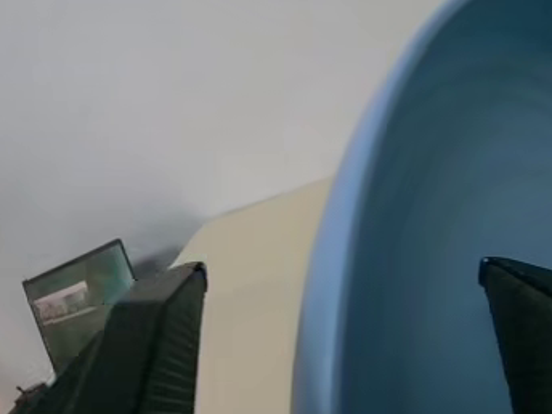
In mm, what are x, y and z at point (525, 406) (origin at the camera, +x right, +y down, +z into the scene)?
(35, 28, 88)

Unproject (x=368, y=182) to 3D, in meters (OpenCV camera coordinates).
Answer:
(0.013, -0.003, 0.088)

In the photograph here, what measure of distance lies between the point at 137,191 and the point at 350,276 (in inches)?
32.38

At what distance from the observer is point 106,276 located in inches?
35.61

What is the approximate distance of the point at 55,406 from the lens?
0.067 meters

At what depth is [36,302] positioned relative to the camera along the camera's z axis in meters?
1.030

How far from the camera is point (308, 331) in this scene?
3.16 inches

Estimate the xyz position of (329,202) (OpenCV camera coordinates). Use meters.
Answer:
(0.008, 0.000, 0.092)

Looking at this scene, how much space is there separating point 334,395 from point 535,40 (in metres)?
0.119

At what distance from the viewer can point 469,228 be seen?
13.9 cm

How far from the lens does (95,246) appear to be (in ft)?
3.282

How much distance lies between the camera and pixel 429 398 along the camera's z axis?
0.341ft

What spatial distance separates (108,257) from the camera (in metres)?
0.896

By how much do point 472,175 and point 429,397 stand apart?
2.30 inches

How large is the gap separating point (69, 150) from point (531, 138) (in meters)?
0.811

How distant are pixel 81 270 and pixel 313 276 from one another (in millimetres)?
909

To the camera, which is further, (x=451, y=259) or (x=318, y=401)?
(x=451, y=259)

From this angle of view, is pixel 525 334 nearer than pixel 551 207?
Yes

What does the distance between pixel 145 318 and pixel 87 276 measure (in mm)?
898

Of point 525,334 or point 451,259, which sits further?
point 451,259

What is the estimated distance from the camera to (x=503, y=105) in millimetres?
151
